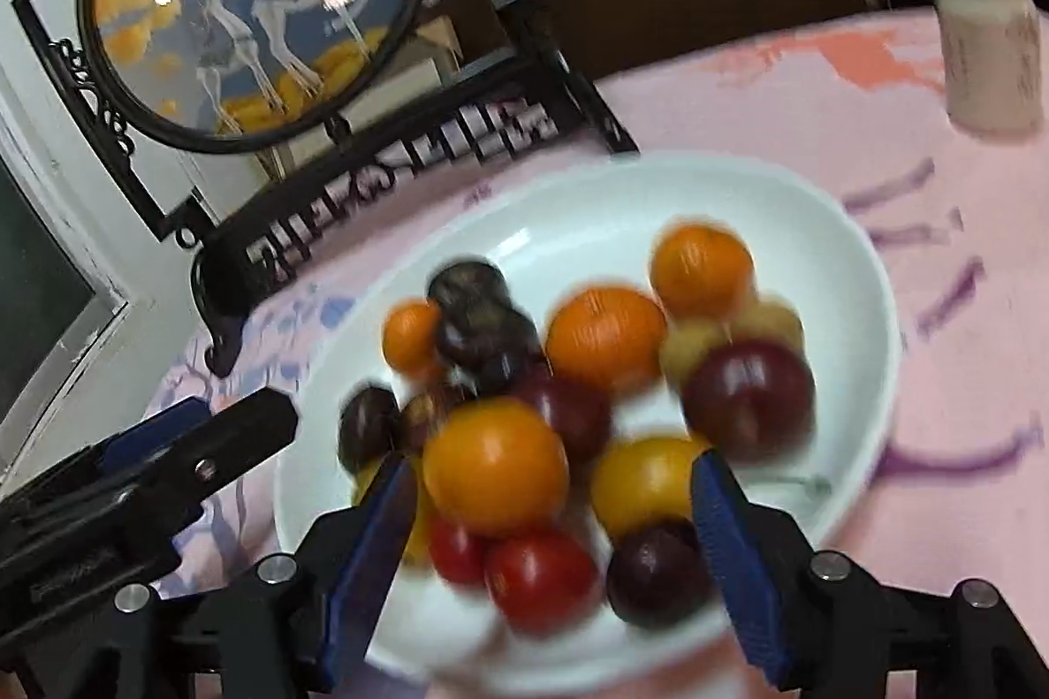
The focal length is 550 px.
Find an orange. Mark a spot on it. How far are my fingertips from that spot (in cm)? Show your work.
Where the fingertips would meet: at (562, 473), depth: about 12.9 cm
Orange: at (497, 467), depth: about 13.4 cm
Ahead = object depth - fingertip depth = 13.4 - 12.9 = 0.5 cm
Right of the fingertips: about -1.6 cm
Down from the fingertips: about 0.0 cm
Total distance = sqrt(ahead^2 + right^2 + down^2) = sqrt(0.5^2 + (-1.6)^2 + 0.0^2) = 1.7 cm
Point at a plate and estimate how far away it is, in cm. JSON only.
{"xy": [848, 241], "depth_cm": 17.5}
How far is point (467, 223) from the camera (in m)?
0.301
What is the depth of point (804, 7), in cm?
80.9
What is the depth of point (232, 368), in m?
0.408
